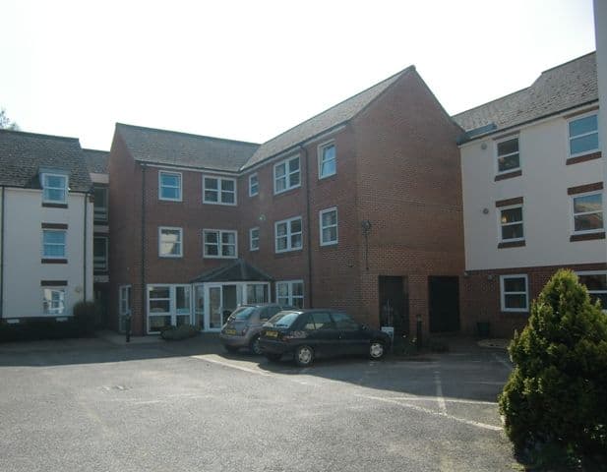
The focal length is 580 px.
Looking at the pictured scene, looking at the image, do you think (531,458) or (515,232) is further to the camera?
(515,232)

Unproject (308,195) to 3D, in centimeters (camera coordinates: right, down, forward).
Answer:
(19, -162, 2278)

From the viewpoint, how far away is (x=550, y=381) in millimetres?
6055

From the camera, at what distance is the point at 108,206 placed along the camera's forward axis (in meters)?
31.9

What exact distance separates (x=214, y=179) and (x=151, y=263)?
527cm

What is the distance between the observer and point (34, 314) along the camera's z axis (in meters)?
26.8

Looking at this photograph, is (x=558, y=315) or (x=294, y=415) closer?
(x=558, y=315)

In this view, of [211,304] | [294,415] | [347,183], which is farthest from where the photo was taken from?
[211,304]

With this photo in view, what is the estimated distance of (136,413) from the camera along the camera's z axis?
897 centimetres

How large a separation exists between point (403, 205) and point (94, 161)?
20.8 m

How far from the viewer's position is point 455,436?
728 cm

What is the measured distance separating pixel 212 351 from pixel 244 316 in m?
2.52

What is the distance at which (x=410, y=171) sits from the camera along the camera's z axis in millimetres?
21828

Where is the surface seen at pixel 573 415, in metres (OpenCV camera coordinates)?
(2.74, 1.82, 5.85)

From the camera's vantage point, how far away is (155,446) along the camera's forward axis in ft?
22.9

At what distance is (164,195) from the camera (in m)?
26.8

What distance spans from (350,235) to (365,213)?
3.02 ft

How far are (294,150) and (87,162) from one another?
51.6 ft

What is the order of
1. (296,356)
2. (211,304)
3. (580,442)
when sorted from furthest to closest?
(211,304) → (296,356) → (580,442)

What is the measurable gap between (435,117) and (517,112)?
3.11 m

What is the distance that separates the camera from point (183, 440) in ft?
23.8

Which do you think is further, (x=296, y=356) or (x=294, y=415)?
(x=296, y=356)

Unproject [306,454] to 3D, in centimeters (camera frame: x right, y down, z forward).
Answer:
(3, 250, 657)
